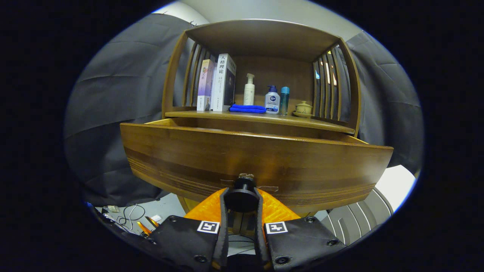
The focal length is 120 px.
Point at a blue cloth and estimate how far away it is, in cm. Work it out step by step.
Location: (252, 108)
Edges: (230, 107), (266, 109)
Apparent span = sqrt((266 - 230)^2 + (109 - 107)^2) = 36 px
Physical span ≈ 12.7 cm
Distance from the camera = focal length * physical span / apparent span = 120 * 12.7 / 36 = 42.3 cm
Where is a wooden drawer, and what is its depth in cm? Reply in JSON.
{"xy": [318, 168], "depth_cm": 13.2}
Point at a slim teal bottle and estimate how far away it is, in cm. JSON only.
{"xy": [284, 91], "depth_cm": 44.1}
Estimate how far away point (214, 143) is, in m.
0.134
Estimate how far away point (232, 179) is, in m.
0.146
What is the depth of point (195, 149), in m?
0.139
